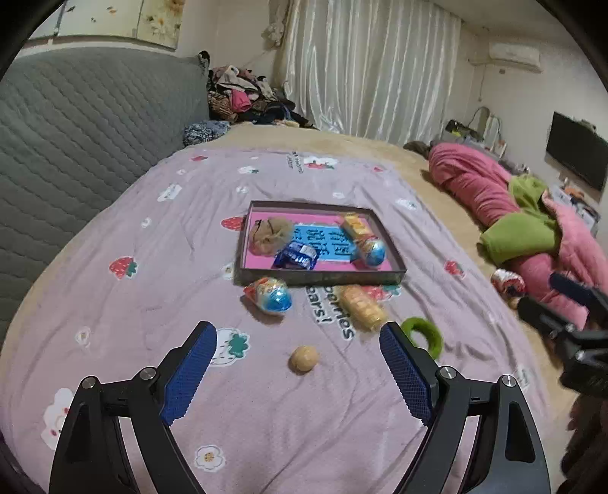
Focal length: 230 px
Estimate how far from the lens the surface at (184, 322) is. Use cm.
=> 30 cm
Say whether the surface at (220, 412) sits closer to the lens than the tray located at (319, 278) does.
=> Yes
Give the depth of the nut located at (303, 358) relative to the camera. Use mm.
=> 273 mm
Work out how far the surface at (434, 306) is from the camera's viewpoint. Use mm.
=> 377 mm
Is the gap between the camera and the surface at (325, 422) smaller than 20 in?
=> Yes
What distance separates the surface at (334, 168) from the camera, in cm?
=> 83 cm
